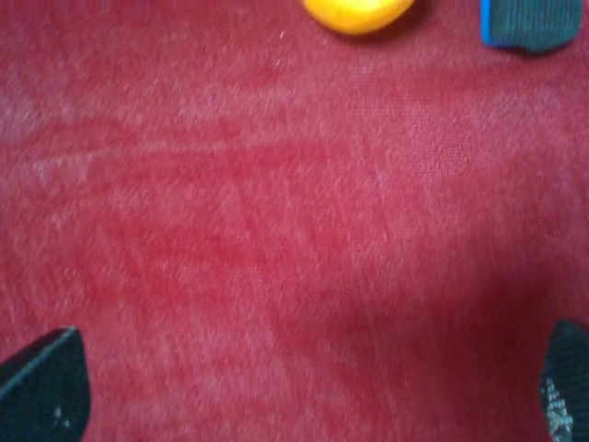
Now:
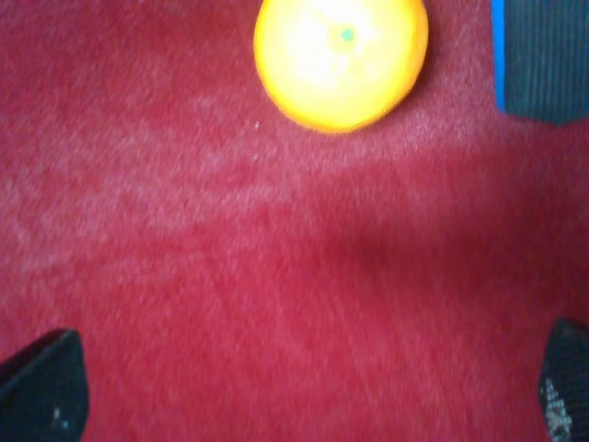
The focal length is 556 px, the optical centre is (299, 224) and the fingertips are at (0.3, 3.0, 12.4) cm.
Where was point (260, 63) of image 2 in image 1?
out of view
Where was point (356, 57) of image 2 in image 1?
out of view
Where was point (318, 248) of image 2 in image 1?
[326, 148]
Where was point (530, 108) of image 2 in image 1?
[510, 32]
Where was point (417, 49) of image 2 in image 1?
out of view
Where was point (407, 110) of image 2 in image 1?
[408, 36]
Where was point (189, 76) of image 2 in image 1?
out of view
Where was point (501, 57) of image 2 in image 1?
out of view
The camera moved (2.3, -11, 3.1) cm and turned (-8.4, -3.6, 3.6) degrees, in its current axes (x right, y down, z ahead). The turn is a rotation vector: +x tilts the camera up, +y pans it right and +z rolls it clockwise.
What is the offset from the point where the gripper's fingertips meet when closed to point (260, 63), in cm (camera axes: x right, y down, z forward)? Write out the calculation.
Match in image 1: out of view, so can't triangulate
Estimated depth ≈ 23.1 cm
Right of the camera = (x - centre x) × depth / focal length = (260 - 299) × 23.1 / 556 = -1.6 cm
Down from the camera = (y - centre y) × depth / focal length = (63 - 224) × 23.1 / 556 = -6.7 cm
From the fingertips = (right, down, depth) - fingertips = (-1.6, -6.7, 23.1) - (0.3, 3.0, 12.4) = (-1.9, -9.7, 10.7) cm
Is that point where the fingertips would close? no
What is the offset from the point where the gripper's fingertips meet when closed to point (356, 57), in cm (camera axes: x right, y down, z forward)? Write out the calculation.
Match in image 1: out of view, so can't triangulate
Estimated depth ≈ 21.6 cm
Right of the camera = (x - centre x) × depth / focal length = (356 - 299) × 21.6 / 556 = 2.2 cm
Down from the camera = (y - centre y) × depth / focal length = (57 - 224) × 21.6 / 556 = -6.5 cm
From the fingertips = (right, down, depth) - fingertips = (2.2, -6.5, 21.6) - (0.3, 3.0, 12.4) = (1.9, -9.5, 9.2) cm
Is that point where the fingertips would close? no
